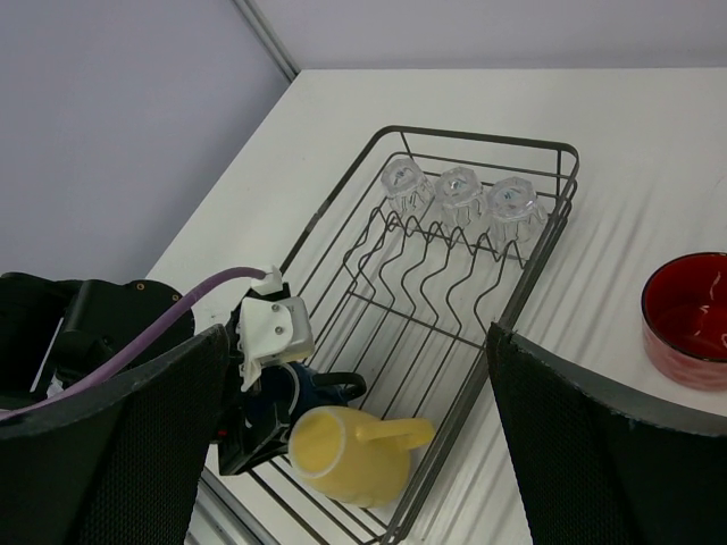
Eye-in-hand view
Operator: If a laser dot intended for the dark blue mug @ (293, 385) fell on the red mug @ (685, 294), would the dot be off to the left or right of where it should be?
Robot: right
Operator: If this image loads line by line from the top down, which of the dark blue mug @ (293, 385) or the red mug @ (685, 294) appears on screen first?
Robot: the red mug
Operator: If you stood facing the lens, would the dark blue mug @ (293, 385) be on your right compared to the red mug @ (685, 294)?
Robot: yes
